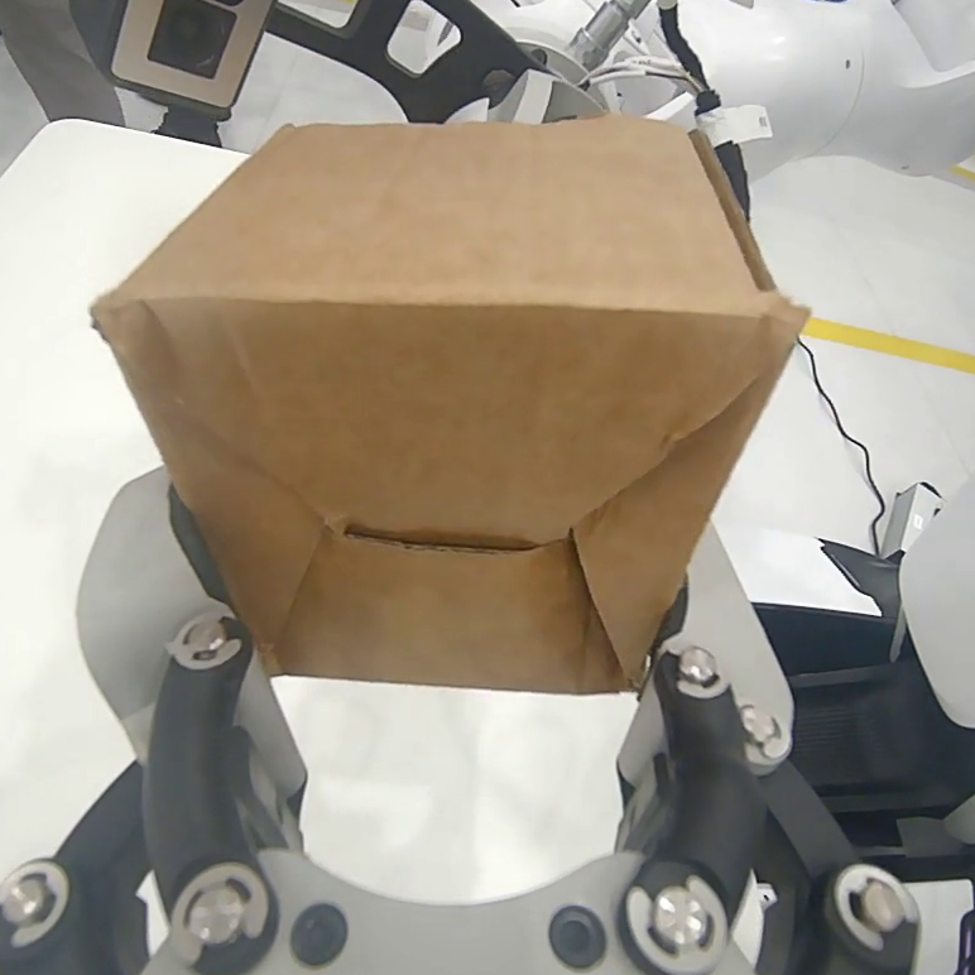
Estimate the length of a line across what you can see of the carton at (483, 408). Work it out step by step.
True size: about 8.1 cm
Opposite edges: (143, 419), (768, 400)
Size in the image = sqrt((768 - 143)^2 + (419 - 400)^2) = 625 px
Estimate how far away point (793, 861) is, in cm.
7.7
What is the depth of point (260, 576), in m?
0.10
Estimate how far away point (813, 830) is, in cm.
7.9
